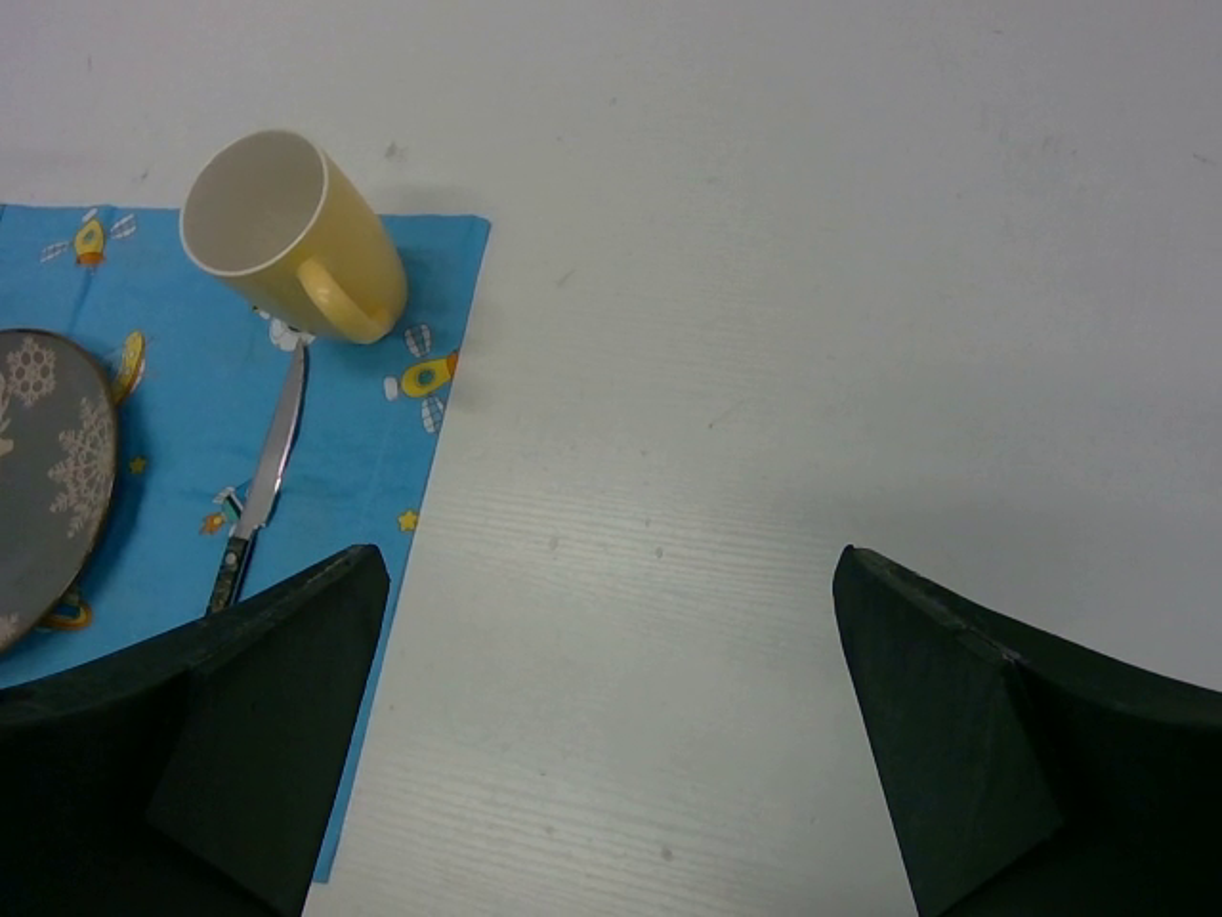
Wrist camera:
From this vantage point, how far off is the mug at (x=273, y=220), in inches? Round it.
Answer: 15 in
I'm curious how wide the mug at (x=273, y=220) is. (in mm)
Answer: 75 mm
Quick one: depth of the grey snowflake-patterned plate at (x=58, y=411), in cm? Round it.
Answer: 46 cm
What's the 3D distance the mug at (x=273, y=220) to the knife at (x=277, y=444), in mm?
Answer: 122 mm
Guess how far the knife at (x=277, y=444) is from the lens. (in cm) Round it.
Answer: 42 cm
